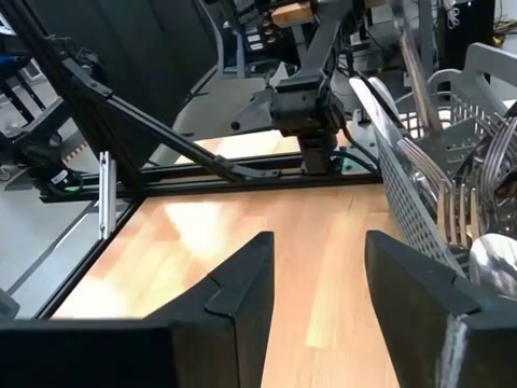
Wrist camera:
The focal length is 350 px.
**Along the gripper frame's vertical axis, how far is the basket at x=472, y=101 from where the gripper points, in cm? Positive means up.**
+2.2

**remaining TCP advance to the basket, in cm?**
24.4

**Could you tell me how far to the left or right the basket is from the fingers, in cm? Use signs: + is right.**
+16.4

